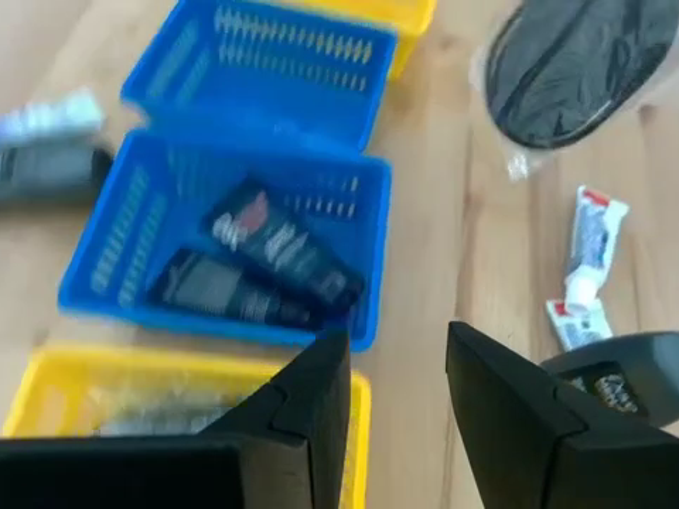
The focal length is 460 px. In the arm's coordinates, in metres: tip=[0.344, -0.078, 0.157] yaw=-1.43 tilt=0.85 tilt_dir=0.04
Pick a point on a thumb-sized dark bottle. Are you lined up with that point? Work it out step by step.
Thumb-sized dark bottle: pixel (650, 372)
Going straight down, the gripper lands at: (339, 433)
Offset right in the picture ≈ 0.108 m
Offset up in the picture ≈ 0.009 m
Picture right, in the arm's axes = (cos(yaw), sin(yaw)) = (cos(-1.43), sin(-1.43)) = (0.140, -0.990)
Picture up, in the arm's axes = (-sin(yaw), cos(yaw)) = (0.990, 0.140)
Move = offset right × picture right + offset up × picture up = 0.108 × (0.140, -0.990) + 0.009 × (0.990, 0.140) = (0.024, -0.106) m
Goal = tip + move = (0.344, -0.078) + (0.024, -0.106) = (0.368, -0.184) m
Distance to move = √(0.024² + (-0.106)²) = 0.109 m
Lined up (within 0.02 m)? 0.109 ≥ 0.02, so no
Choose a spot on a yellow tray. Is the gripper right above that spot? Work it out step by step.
Yellow tray: pixel (77, 379)
Going straight down, the gripper lands at: (339, 433)
Offset right in the picture ≈ -0.129 m
Offset up in the picture ≈ 0.017 m
Picture right, in the arm's axes = (cos(yaw), sin(yaw)) = (cos(-1.43), sin(-1.43)) = (0.140, -0.990)
Picture up, in the arm's axes = (-sin(yaw), cos(yaw)) = (0.990, 0.140)
Move = offset right × picture right + offset up × picture up = -0.129 × (0.140, -0.990) + 0.017 × (0.990, 0.140) = (-0.001, 0.130) m
Goal = tip + move = (0.344, -0.078) + (-0.001, 0.130) = (0.343, 0.052) m
Distance to move = √((-0.001)² + 0.130²) = 0.130 m
Lined up (within 0.02 m)? 0.130 ≥ 0.02, so no
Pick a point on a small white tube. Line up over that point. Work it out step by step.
Small white tube: pixel (601, 212)
Going straight down, the gripper lands at: (339, 433)
Offset right in the picture ≈ 0.179 m
Offset up in the picture ≈ 0.144 m
Picture right, in the arm's axes = (cos(yaw), sin(yaw)) = (cos(-1.43), sin(-1.43)) = (0.140, -0.990)
Picture up, in the arm's axes = (-sin(yaw), cos(yaw)) = (0.990, 0.140)
Move = offset right × picture right + offset up × picture up = 0.179 × (0.140, -0.990) + 0.144 × (0.990, 0.140) = (0.168, -0.157) m
Goal = tip + move = (0.344, -0.078) + (0.168, -0.157) = (0.512, -0.235) m
Distance to move = √(0.168² + (-0.157)²) = 0.230 m
Lined up already (within 0.02 m)? 0.230 ≥ 0.02, so no
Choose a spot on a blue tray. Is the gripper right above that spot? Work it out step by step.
Blue tray: pixel (174, 174)
Going straight down, the gripper lands at: (339, 433)
Offset right in the picture ≈ -0.108 m
Offset up in the picture ≈ 0.145 m
Picture right, in the arm's axes = (cos(yaw), sin(yaw)) = (cos(-1.43), sin(-1.43)) = (0.140, -0.990)
Picture up, in the arm's axes = (-sin(yaw), cos(yaw)) = (0.990, 0.140)
Move = offset right × picture right + offset up × picture up = -0.108 × (0.140, -0.990) + 0.145 × (0.990, 0.140) = (0.128, 0.127) m
Goal = tip + move = (0.344, -0.078) + (0.128, 0.127) = (0.472, 0.049) m
Distance to move = √(0.128² + 0.127²) = 0.180 m
Lined up (within 0.02 m)? 0.180 ≥ 0.02, so no
